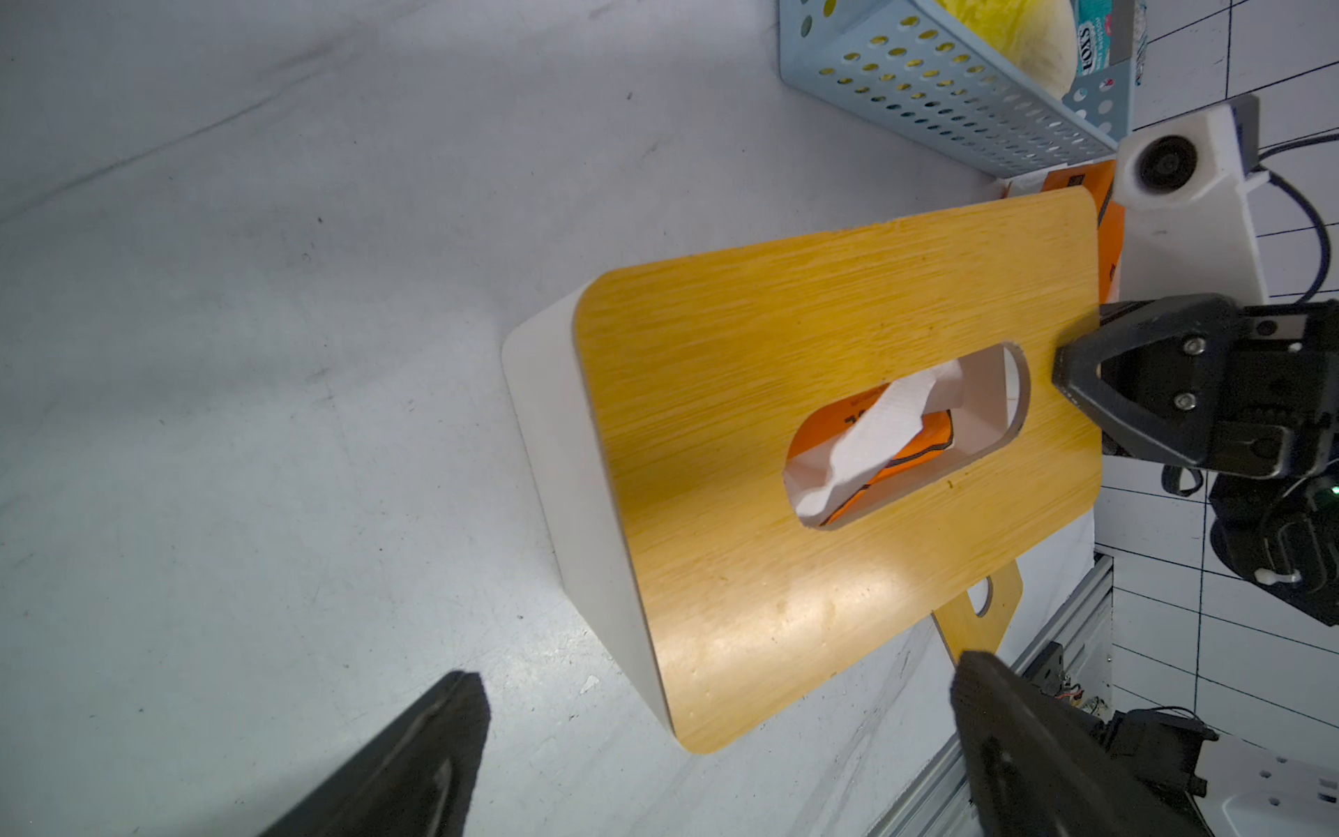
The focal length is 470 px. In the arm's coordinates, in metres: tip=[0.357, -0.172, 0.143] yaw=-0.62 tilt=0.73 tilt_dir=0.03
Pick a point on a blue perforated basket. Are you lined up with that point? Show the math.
Blue perforated basket: at (890, 59)
Going straight down, the gripper lands at: (631, 633)
Offset right in the picture ~ 0.164 m
Offset up in the picture ~ 0.208 m
Picture right, in the arm's axes = (cos(yaw), sin(yaw)) = (cos(-0.62), sin(-0.62)) = (0.814, -0.581)
Picture up, in the arm's axes = (-sin(yaw), cos(yaw)) = (0.581, 0.814)
Move = offset right * picture right + offset up * picture up = 0.164 * (0.814, -0.581) + 0.208 * (0.581, 0.814) = (0.254, 0.074) m
Goal = tip + move = (0.357, -0.172) + (0.254, 0.074) = (0.611, -0.098) m
Distance to move = sqrt(0.254**2 + 0.074**2) = 0.265 m
Lined up (within 0.02 m)? 0.265 >= 0.02, so no
